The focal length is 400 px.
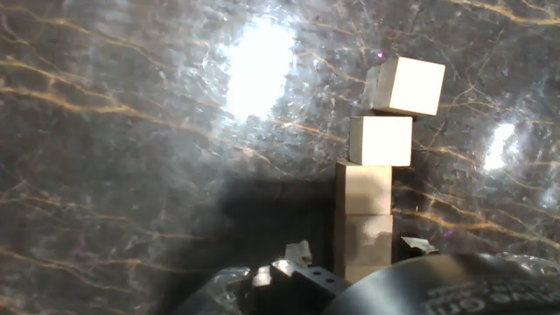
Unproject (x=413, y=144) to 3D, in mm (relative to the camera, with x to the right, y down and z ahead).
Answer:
(87, -10, 269)

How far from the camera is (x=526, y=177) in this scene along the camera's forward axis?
0.278 meters

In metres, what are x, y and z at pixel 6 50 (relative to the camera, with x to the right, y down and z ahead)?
(-0.170, -0.067, 0.240)

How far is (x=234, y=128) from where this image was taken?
0.844ft

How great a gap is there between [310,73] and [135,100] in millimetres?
113

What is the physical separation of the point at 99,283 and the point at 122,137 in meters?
0.095

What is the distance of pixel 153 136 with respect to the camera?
0.253 m

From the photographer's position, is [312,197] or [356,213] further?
[312,197]

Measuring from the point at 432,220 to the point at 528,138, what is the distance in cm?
8.8

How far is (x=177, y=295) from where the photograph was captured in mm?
261

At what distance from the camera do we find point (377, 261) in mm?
242

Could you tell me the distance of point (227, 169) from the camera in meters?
0.259

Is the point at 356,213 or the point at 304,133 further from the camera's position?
the point at 304,133

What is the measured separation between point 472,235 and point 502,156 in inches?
2.32

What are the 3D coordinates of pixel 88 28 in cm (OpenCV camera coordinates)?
(-12.1, -8.1, 24.4)

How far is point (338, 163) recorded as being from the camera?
0.854 ft

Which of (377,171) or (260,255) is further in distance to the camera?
(260,255)

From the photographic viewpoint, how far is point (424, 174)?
0.272m

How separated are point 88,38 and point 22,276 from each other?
0.155 meters

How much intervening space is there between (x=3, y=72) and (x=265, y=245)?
195 mm

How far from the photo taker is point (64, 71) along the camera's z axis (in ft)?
0.803
